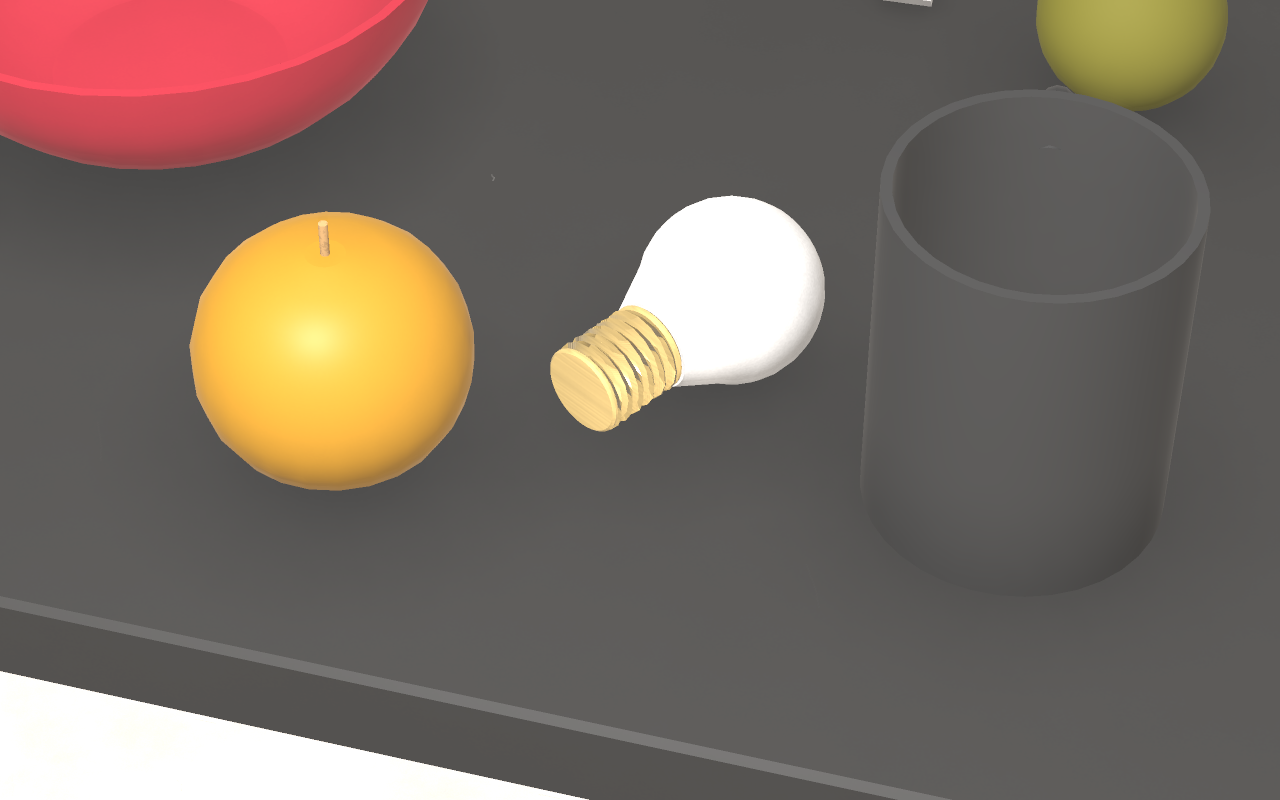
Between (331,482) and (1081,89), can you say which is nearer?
(331,482)

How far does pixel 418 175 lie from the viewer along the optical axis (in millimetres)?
1002

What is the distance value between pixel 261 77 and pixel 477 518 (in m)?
0.139

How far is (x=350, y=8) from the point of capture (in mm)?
1039

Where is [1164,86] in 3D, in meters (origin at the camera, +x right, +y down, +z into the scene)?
(0.154, -0.092, 0.997)

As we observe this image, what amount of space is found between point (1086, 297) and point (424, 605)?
0.630ft

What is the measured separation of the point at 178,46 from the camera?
1039 millimetres

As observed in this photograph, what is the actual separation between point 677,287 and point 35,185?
0.698ft

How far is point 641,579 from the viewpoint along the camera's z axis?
885mm

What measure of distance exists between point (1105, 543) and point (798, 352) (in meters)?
0.103

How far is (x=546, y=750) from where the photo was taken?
0.859 meters

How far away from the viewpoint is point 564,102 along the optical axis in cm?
102.7

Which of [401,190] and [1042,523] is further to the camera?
[401,190]

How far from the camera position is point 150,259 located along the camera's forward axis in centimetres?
97.5

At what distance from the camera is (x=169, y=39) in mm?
1042

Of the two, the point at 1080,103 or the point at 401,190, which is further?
the point at 401,190

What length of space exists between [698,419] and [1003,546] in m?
0.102

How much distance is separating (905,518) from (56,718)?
3.561 feet

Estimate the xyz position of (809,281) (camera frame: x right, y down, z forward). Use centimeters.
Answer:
(4.6, -3.2, 91.3)

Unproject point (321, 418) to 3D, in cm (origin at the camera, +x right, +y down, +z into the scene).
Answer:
(-8.1, 0.5, 86.4)

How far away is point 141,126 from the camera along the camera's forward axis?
0.939 m
